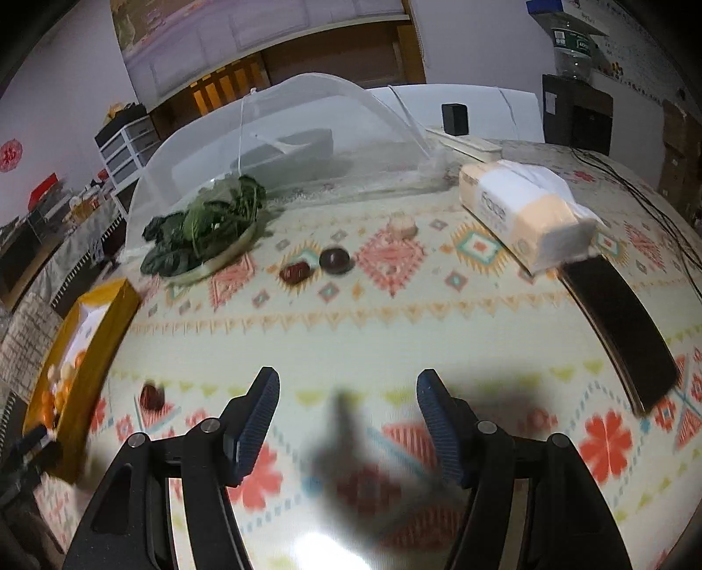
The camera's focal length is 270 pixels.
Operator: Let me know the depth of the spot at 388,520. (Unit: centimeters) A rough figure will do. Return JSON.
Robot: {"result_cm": 11}
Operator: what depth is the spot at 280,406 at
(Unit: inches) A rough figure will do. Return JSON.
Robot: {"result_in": 7}
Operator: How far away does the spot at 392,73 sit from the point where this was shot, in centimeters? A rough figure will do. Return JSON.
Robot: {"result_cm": 98}
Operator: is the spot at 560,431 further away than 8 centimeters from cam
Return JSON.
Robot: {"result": true}
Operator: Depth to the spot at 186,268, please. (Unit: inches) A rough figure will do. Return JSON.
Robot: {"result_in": 12}
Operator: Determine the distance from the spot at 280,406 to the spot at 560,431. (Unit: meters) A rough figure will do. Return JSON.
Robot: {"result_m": 0.19}
